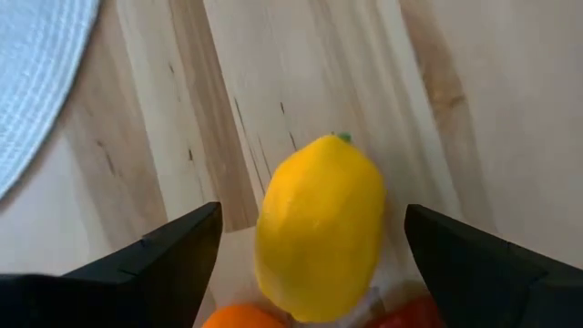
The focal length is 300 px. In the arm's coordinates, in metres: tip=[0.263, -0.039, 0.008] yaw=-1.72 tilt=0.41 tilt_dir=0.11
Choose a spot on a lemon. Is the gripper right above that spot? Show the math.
Lemon: at (317, 226)
Going straight down, the gripper lands at: (320, 218)
Error right in the picture ≈ -0.001 m
Error up in the picture ≈ 0.000 m
Picture right, in the arm's axes = (cos(yaw), sin(yaw)) = (cos(-1.72), sin(-1.72)) = (-0.149, -0.989)
Picture up, in the arm's axes = (-sin(yaw), cos(yaw)) = (0.989, -0.149)
Move = error right × picture right + error up × picture up = -0.001 × (-0.149, -0.989) + 0.000 × (0.989, -0.149) = (0.000, 0.001) m
New position = tip + move = (0.263, -0.039) + (0.000, 0.001) = (0.263, -0.038) m
Length of the move = √(0.000² + 0.001²) = 0.001 m
Lined up (within 0.02 m)? 0.001 < 0.02, so yes
